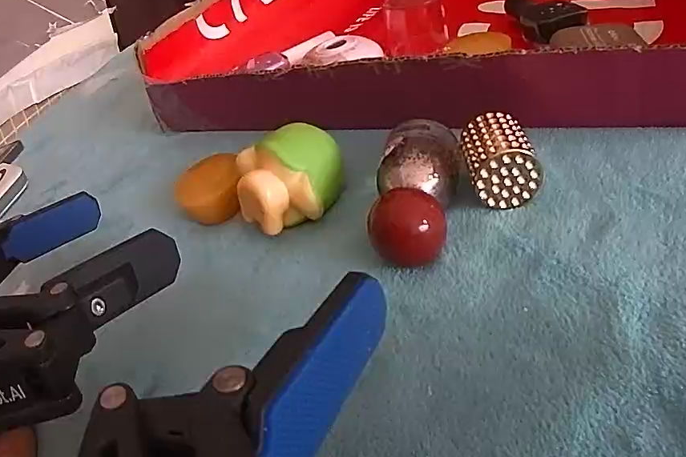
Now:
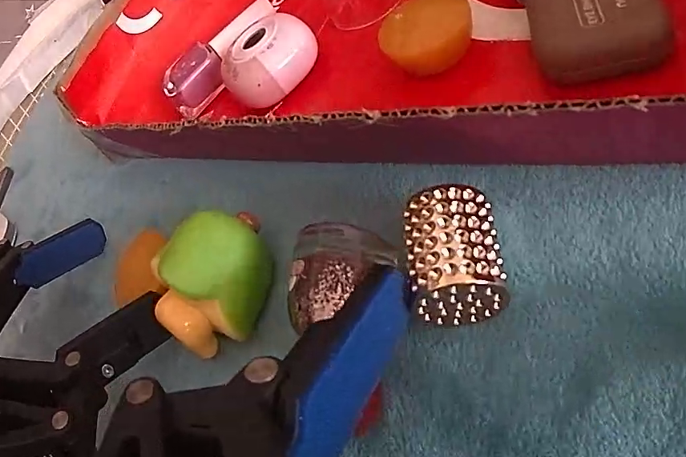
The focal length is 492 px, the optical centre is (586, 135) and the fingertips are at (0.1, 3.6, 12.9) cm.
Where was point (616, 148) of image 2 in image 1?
[614, 109]
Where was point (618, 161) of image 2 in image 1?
[614, 125]
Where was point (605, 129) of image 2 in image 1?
[607, 79]
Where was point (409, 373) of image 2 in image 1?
[463, 231]
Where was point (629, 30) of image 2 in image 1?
[622, 45]
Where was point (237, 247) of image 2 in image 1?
[327, 145]
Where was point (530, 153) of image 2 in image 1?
[554, 117]
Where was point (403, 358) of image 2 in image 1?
[459, 224]
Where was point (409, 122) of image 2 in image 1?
[475, 63]
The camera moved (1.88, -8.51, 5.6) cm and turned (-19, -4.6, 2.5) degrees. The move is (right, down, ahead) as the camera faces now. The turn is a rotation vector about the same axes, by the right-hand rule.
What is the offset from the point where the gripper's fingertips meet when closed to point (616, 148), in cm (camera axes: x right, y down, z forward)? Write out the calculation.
Same point in image 1: (614, 109)
Lens distortion: small
With the camera's turn undone = (614, 109) rotated by (19, 4.6, -2.5) degrees = (653, -67)
Shift in y = -67 - 148 = -215 px
Pixels from centre = -67 - 135 = -202 px
Depth = (focal length × move down - pixels from centre × move ahead) / shift = (492 × (-8.51) - (-202) × 5.6) / (-215) = (-4186.92 - (-1131.2)) / (-215) = -3055.72 / (-215) = 14.2 cm
Right of the camera = (x - centre x) × depth / focal length = (616 - 586) × 14.2 / 492 = 0.9 cm
Down from the camera = (y - centre y) × depth / focal length = (148 - 135) × 14.2 / 492 = 0.4 cm
Offset = (right, down, depth) - fingertips = (0.9, 0.4, 14.2) - (0.1, 3.6, 12.9) = (0.8, -3.2, 1.3) cm
If I closed now, would that point be between the fingertips? no
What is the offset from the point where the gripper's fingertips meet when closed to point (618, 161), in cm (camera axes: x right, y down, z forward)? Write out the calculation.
Same point in image 1: (614, 125)
Lens distortion: small
With the camera's turn undone = (614, 125) rotated by (19, 4.6, -2.5) degrees = (653, -49)
Shift in y = -49 - 161 = -210 px
Pixels from centre = -49 - 135 = -184 px
Depth = (focal length × move down - pixels from centre × move ahead) / shift = (492 × (-8.51) - (-184) × 5.6) / (-210) = (-4186.92 - (-1030.4)) / (-210) = -3156.52 / (-210) = 15.0 cm
Right of the camera = (x - centre x) × depth / focal length = (618 - 586) × 15.0 / 492 = 1.0 cm
Down from the camera = (y - centre y) × depth / focal length = (161 - 135) × 15.0 / 492 = 0.8 cm
Offset = (right, down, depth) - fingertips = (1.0, 0.8, 15.0) - (0.1, 3.6, 12.9) = (0.9, -2.8, 2.1) cm
If I closed now, would that point be between the fingertips? no
